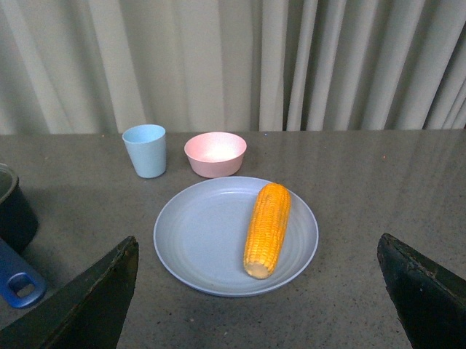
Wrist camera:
fingers to the plate at pixel (x=196, y=247) how far
[m] Tell me briefly.
Answer: Around 0.313m, I'd say.
Q: how far are the fingertips from the ribbed yellow-orange corn at pixel (x=267, y=229)? [m] Tell me briefly.
Answer: 0.272m.
In this image, is the pot at pixel (x=11, y=211) less than 0.2m from the tips of the fingers?
Answer: No
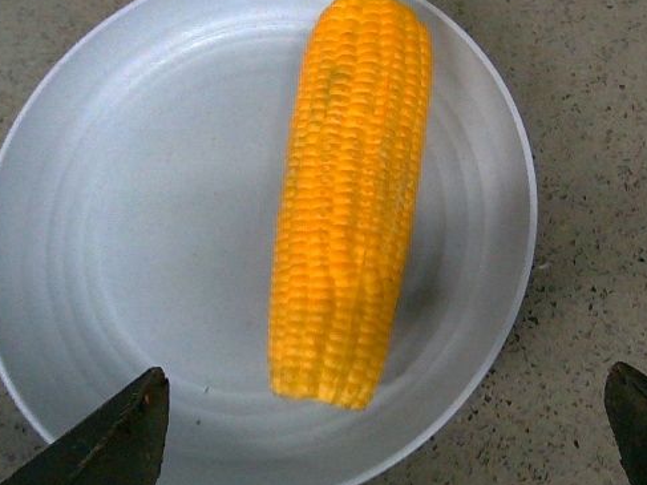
fingers to the plate at pixel (x=116, y=229) how far
[m] Tell me briefly.
Answer: Around 0.177m, I'd say.
Q: how far are the fingertips from the corn at pixel (x=350, y=195)? [m] Tell me briefly.
Answer: 0.087m.
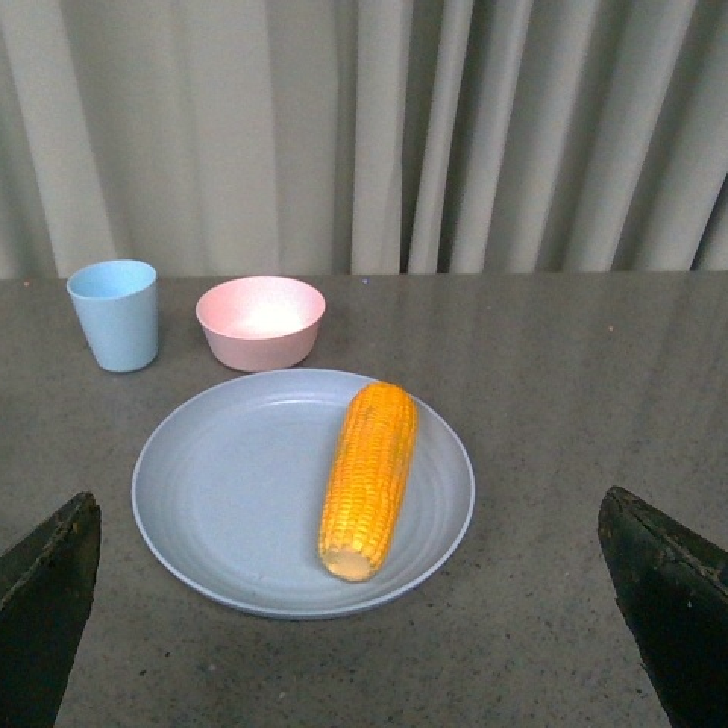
fingers to the plate at pixel (x=222, y=484) how far
[m] Tell me briefly.
Answer: Around 0.334m, I'd say.
Q: how far are the fingertips from the corn at pixel (x=366, y=475)? [m] Tell me briefly.
Answer: 0.274m.
